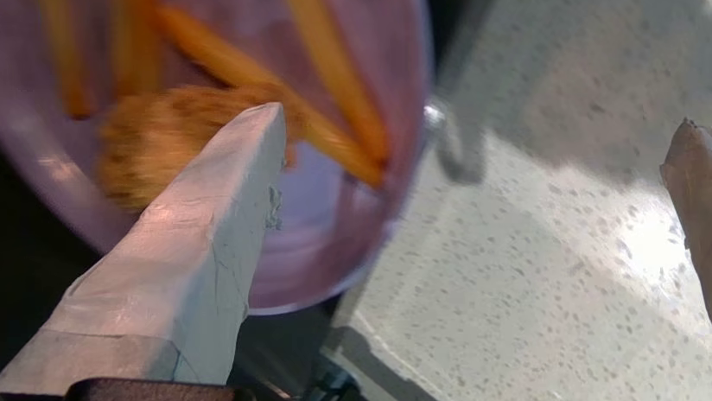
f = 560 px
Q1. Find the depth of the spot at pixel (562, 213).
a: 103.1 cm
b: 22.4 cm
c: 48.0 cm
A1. b

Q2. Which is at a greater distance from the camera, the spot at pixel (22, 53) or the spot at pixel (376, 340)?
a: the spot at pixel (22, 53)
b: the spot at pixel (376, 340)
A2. b

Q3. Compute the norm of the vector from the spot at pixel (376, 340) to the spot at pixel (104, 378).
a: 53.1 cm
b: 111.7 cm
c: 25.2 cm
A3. c

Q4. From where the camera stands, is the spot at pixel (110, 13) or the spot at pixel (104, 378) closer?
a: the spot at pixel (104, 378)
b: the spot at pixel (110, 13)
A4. a

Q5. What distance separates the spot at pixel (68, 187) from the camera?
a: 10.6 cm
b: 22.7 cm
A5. b

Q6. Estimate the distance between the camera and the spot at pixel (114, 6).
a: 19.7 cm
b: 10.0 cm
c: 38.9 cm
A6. a

